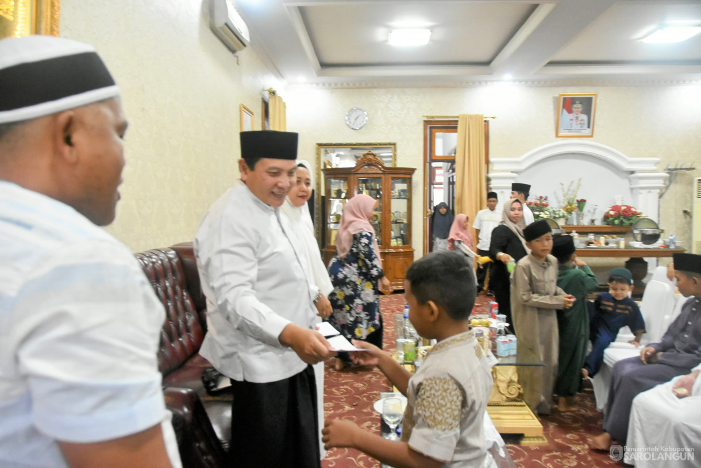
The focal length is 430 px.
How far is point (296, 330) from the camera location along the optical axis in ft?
4.04

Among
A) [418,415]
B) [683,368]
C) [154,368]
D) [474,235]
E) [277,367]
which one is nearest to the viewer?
[154,368]

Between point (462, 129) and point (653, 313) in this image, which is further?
point (462, 129)

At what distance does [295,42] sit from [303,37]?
0.12m

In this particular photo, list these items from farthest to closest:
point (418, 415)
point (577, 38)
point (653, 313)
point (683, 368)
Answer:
1. point (577, 38)
2. point (653, 313)
3. point (683, 368)
4. point (418, 415)

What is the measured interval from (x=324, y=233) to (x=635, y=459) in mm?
5428

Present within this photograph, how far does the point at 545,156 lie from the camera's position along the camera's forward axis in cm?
712

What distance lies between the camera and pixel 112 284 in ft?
1.38

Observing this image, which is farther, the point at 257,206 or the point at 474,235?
the point at 474,235

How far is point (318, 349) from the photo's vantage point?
3.84 ft

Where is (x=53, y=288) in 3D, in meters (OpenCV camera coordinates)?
(-0.27, 0.05, 0.40)

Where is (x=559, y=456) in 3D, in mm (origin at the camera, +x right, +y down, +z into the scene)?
(1182, 1257, 2426)

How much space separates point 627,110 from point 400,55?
4.02 meters

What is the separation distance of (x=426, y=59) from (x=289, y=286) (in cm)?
607

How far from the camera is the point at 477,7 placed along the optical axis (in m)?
4.83

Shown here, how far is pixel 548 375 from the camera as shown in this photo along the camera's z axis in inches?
113

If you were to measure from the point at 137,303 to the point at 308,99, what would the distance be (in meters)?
7.37

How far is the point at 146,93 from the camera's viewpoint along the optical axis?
2.73 meters

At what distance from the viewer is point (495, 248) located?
3.95 m

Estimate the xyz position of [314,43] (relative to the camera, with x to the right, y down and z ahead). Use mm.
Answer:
(-505, -2669, 6039)

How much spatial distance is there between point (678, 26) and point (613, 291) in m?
4.43

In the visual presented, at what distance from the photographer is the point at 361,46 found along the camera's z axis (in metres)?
6.11

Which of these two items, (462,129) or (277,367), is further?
(462,129)
